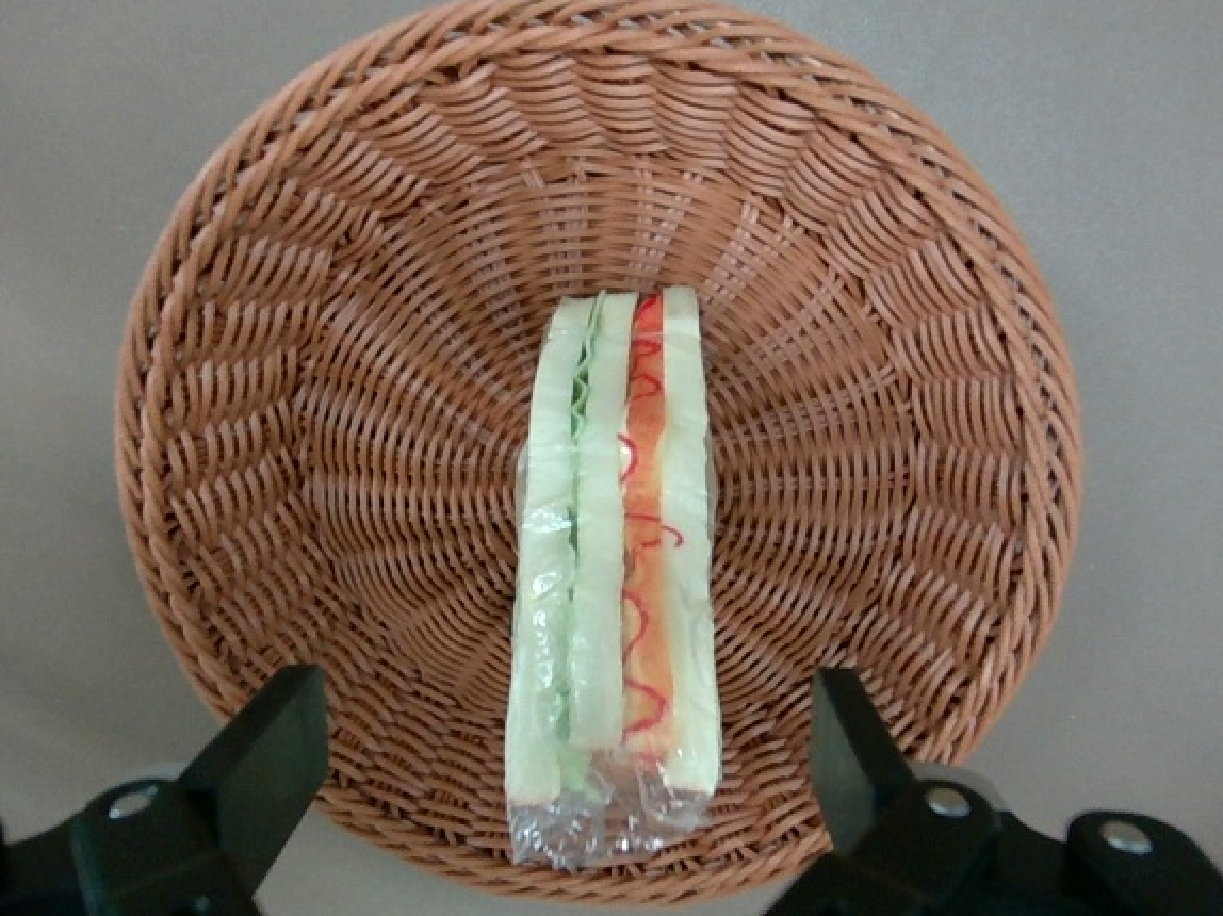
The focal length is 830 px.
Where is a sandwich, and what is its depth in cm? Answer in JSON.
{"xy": [612, 574], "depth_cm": 20.3}
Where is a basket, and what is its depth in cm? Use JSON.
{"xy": [290, 448], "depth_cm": 29.9}
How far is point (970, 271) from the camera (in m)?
0.228
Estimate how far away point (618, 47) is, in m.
0.221
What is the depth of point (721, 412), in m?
0.280
